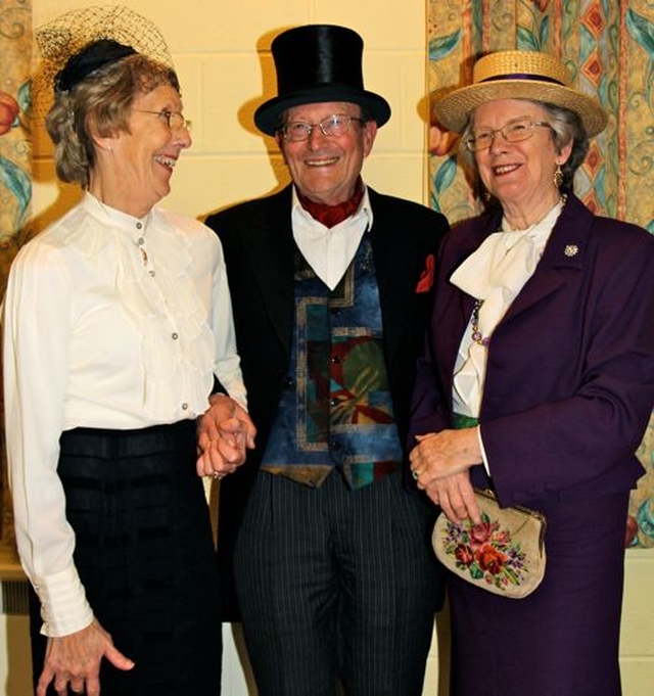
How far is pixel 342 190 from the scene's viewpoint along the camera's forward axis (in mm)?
2012

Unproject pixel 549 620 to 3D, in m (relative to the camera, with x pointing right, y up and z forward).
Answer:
(0.41, -0.50, 1.67)

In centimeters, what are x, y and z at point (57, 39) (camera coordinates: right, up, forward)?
(-50, 58, 169)

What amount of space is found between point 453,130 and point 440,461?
76 cm

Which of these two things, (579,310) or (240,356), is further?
(240,356)

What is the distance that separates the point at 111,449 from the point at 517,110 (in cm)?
101

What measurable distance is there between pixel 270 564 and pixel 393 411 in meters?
0.42

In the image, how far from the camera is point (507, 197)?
5.85 feet

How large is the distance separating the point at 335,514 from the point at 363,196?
0.72 metres

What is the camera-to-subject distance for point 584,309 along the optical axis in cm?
164

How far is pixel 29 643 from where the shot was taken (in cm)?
254

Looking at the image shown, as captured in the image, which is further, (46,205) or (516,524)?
(46,205)

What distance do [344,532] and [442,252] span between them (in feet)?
2.08

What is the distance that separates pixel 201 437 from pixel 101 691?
484 millimetres

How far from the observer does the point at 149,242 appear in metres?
1.73

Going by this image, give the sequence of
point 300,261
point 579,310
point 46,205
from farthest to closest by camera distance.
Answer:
1. point 46,205
2. point 300,261
3. point 579,310

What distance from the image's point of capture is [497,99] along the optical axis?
1.80 m

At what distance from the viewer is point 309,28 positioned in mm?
1983

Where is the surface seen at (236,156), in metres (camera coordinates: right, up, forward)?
(-0.25, 0.53, 2.49)

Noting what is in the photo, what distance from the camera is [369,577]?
6.23 ft

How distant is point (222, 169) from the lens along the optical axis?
8.18 feet

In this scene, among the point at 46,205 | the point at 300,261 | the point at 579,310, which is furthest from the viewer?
the point at 46,205

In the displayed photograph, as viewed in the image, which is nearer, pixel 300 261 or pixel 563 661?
pixel 563 661
